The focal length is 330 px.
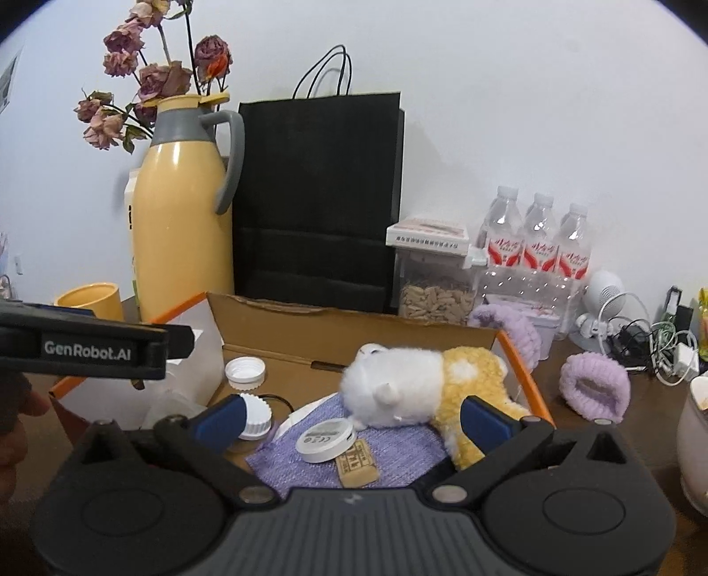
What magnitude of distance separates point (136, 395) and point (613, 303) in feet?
2.100

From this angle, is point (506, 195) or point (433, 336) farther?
point (506, 195)

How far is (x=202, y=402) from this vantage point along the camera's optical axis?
0.838 feet

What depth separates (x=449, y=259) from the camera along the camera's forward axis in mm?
385

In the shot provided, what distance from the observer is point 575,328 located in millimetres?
485

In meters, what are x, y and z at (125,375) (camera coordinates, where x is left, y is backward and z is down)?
(0.086, -0.101, 0.021)

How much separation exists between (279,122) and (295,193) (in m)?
0.114

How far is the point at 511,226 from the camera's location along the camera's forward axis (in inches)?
17.65

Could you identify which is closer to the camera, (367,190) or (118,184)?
(367,190)

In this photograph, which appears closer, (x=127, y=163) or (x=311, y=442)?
(x=311, y=442)

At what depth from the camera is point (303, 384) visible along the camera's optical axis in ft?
1.076

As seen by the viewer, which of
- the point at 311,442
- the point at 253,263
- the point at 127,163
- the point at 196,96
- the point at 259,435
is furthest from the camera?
the point at 127,163

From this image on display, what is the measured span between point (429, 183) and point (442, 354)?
0.360 meters

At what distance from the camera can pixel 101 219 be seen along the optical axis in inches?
26.19

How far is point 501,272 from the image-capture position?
462 mm

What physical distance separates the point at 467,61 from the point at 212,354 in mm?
563

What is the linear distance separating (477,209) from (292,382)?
39.1 centimetres

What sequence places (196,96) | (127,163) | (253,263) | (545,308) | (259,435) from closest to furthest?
(259,435)
(196,96)
(545,308)
(253,263)
(127,163)

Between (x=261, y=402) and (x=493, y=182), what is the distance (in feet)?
1.524

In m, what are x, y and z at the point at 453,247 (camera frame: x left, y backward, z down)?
(-0.114, -0.361, -0.083)

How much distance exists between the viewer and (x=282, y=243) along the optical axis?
0.464 meters

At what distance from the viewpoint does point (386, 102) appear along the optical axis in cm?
35.1

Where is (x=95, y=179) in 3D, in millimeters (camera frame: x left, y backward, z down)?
(708, -628, -382)
